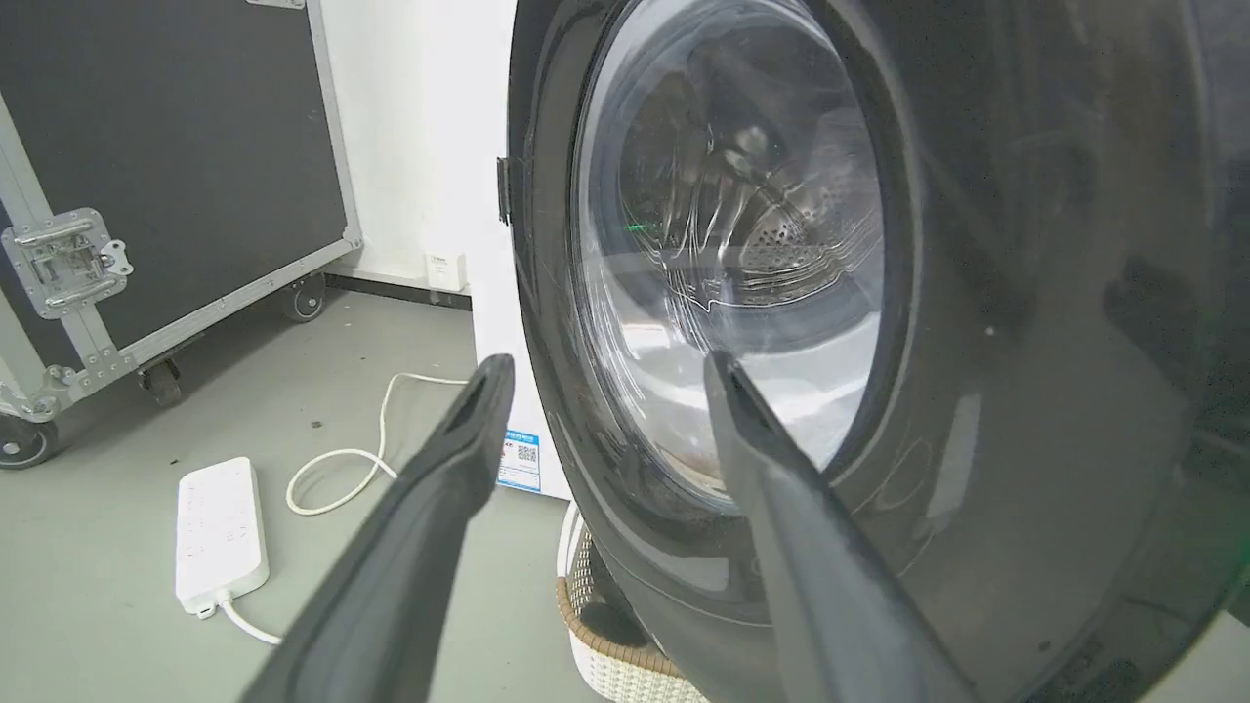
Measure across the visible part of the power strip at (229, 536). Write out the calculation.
Real size ~ 10.9 cm
Edge pixels: (177, 544), (262, 532)
Size in the image = sqrt((262 - 177)**2 + (544 - 532)**2) = 86 px
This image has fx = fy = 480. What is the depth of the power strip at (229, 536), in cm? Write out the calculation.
Distance from the camera = focal length * real size / size in the image = 480 * 10.9 / 86 = 60.8 cm
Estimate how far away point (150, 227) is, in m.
0.722
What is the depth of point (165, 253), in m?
0.755
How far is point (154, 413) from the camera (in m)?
0.853
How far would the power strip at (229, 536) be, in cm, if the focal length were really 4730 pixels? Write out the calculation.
Distance from the camera = focal length * real size / size in the image = 4730 * 10.9 / 86 = 599.5 cm
